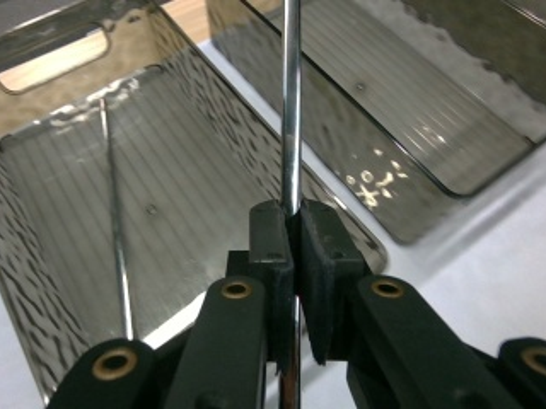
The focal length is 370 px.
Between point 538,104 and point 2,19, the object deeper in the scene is point 2,19.
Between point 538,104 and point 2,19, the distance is 160 cm.
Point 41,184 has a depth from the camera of 27 cm.
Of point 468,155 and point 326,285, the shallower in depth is point 326,285.
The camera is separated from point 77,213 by 26 cm.
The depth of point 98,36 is 28 cm.
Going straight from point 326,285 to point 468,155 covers 26 cm.
